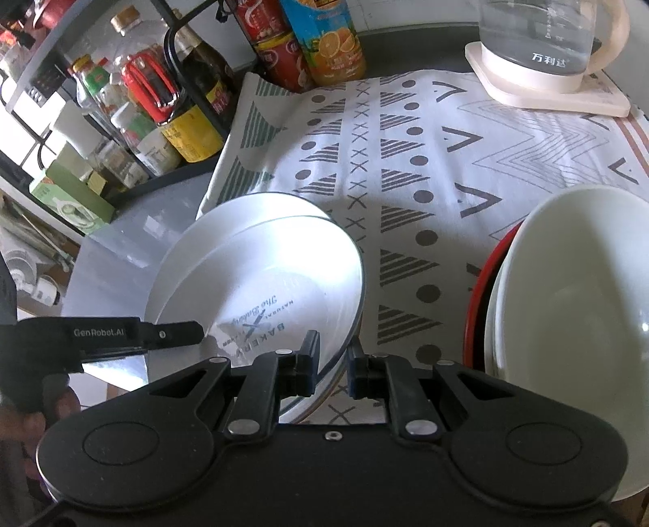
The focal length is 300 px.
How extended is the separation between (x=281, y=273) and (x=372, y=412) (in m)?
0.121

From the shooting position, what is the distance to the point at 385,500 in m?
0.038

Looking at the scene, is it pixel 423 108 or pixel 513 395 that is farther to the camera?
pixel 423 108

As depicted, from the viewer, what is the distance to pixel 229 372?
0.085 meters

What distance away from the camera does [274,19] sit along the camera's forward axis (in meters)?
0.307

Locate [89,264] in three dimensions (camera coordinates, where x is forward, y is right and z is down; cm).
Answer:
(42.1, -44.5, -0.7)

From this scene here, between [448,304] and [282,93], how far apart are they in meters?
0.362

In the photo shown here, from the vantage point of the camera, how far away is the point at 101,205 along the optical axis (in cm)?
42.6

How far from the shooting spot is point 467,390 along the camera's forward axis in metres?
0.068

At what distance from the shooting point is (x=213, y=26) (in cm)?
32.6

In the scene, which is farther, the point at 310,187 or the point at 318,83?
the point at 318,83

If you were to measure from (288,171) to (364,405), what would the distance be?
256 mm

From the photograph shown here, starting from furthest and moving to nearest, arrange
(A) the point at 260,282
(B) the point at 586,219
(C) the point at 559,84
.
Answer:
(C) the point at 559,84, (A) the point at 260,282, (B) the point at 586,219

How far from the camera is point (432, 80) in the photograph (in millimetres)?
322

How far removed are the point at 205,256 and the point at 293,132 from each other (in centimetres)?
22.4

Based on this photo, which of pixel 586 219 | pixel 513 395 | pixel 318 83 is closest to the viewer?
pixel 513 395

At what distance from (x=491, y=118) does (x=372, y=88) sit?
0.538ft

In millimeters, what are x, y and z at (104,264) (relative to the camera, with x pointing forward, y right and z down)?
(399, -382, -6)

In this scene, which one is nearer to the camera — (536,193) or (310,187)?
(536,193)

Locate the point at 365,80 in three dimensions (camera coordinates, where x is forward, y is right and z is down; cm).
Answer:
(36.0, 4.5, -26.0)

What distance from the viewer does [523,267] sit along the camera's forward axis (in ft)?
0.392

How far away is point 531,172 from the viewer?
0.778ft

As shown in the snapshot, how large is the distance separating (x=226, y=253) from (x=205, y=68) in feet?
0.877
